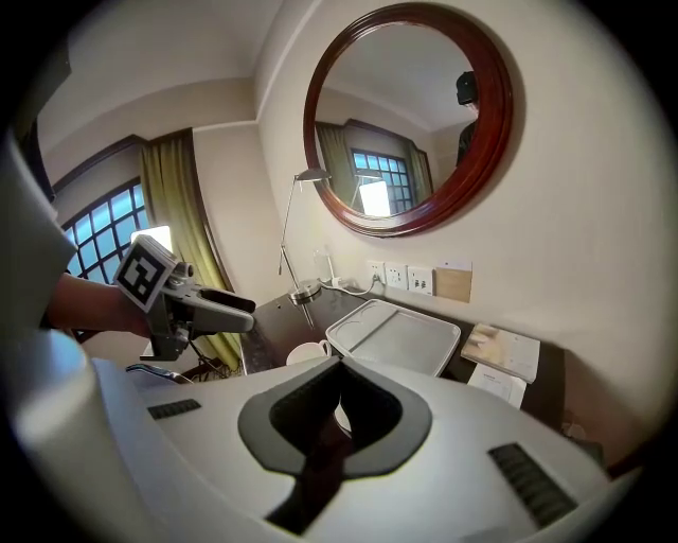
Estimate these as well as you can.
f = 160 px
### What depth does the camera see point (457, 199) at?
0.293 meters

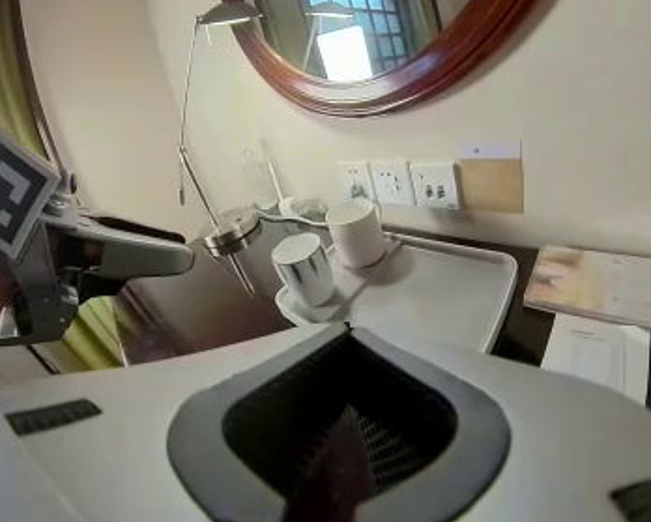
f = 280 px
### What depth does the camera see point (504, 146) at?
0.341 meters

